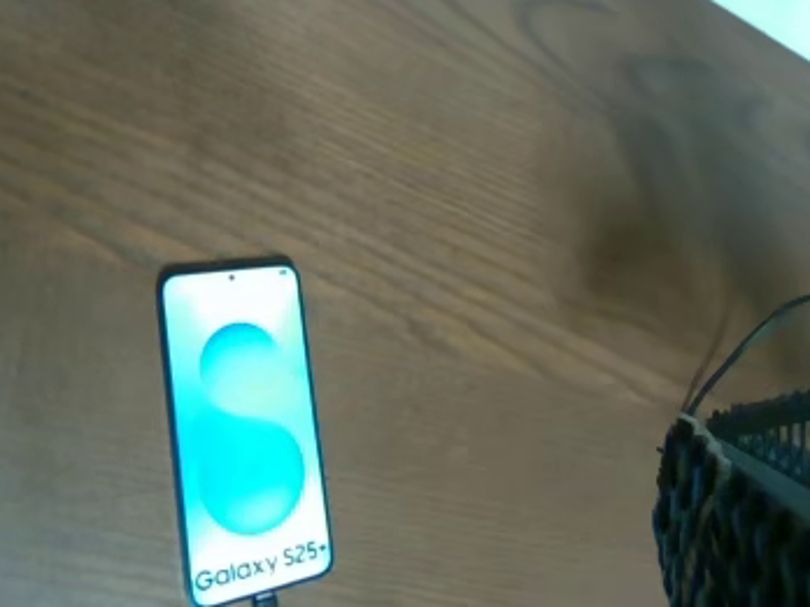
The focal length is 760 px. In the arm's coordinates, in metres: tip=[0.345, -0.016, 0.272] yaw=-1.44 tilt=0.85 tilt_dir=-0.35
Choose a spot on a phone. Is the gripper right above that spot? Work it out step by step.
Phone: at (238, 380)
Spot straight below the gripper: (23, 429)
Error right in the picture ≈ 0.096 m
Error up in the picture ≈ 0.025 m
Picture right, in the arm's axes = (cos(yaw), sin(yaw)) = (cos(-1.44), sin(-1.44)) = (0.130, -0.991)
Picture up, in the arm's axes = (-sin(yaw), cos(yaw)) = (0.991, 0.130)
Move = error right * picture right + error up * picture up = 0.096 * (0.130, -0.991) + 0.025 * (0.991, 0.130) = (0.037, -0.092) m
Target = tip + move = (0.345, -0.016) + (0.037, -0.092) = (0.382, -0.108) m
Length of the move = sqrt(0.037^2 + (-0.092)^2) = 0.099 m
Lined up (within 0.02 m)? 0.099 >= 0.02, so no
